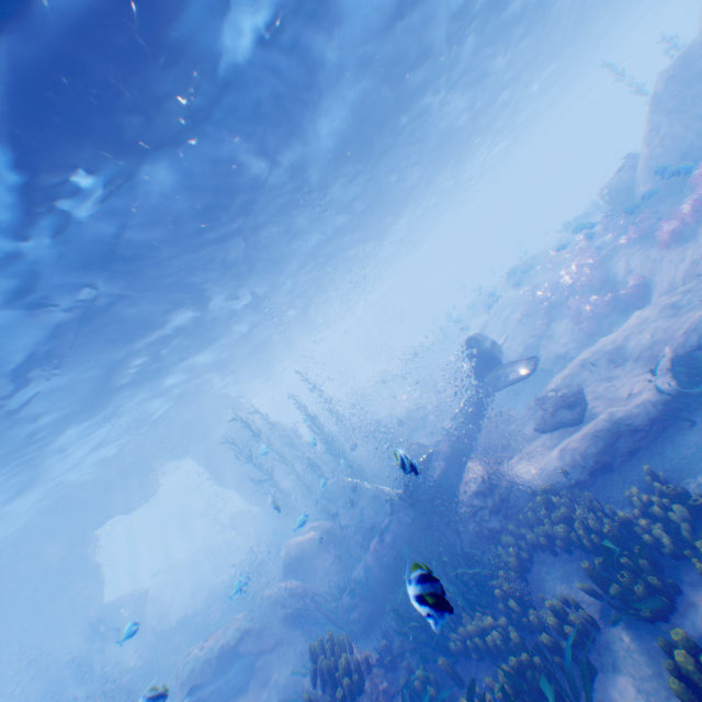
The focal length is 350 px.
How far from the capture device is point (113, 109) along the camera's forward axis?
7.00 metres

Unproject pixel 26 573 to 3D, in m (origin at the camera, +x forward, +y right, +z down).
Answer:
(23.56, -21.76, 14.91)

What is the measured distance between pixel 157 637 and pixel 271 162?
82.5 feet

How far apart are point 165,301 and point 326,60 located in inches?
393

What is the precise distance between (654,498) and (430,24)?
15.4m

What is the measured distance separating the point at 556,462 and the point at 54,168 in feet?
42.2

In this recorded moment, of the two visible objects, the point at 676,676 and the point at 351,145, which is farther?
the point at 351,145

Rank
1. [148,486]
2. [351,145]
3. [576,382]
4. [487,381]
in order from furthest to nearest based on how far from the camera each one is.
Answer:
[148,486] > [351,145] > [487,381] > [576,382]

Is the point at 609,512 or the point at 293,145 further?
the point at 293,145

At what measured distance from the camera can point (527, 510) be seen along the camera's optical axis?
791 cm

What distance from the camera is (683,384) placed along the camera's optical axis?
775 cm

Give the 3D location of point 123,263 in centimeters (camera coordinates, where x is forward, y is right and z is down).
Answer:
(1062, -688, -264)

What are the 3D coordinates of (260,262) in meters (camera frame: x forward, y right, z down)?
(17.45, -4.50, -4.39)

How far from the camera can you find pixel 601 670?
5.10 meters

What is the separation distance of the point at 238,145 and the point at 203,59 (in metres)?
2.69

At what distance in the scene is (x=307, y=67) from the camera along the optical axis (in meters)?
9.75

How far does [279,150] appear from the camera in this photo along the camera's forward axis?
1170 centimetres

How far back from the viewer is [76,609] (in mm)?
23828

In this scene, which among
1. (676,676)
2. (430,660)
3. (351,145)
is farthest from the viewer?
(351,145)

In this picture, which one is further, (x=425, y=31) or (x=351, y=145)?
(x=351, y=145)

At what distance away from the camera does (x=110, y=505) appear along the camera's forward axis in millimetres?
26766

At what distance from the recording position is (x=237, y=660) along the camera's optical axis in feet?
40.4

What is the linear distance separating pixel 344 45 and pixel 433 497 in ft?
45.2
